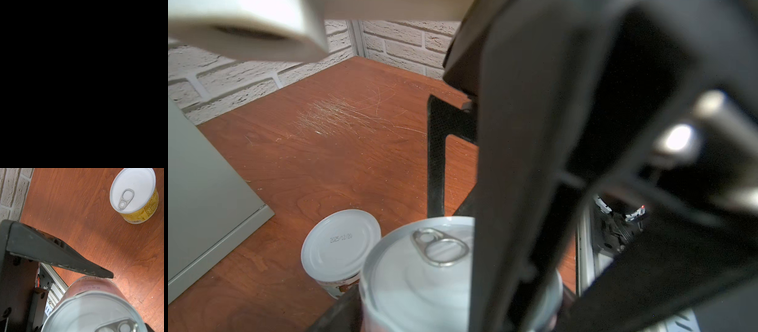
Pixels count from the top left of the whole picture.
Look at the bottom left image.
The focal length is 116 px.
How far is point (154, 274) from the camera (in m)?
0.229
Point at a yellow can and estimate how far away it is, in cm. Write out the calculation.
Location: (135, 196)
Endpoints: (109, 197), (156, 190)
Apparent span = √((156 − 109)² + (197 − 190)²) = 48 px
True span ≈ 7.5 cm
Depth = focal length × true span / apparent span = 116 × 7.5 / 48 = 18.1 cm
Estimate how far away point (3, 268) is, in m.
0.083
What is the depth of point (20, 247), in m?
0.081
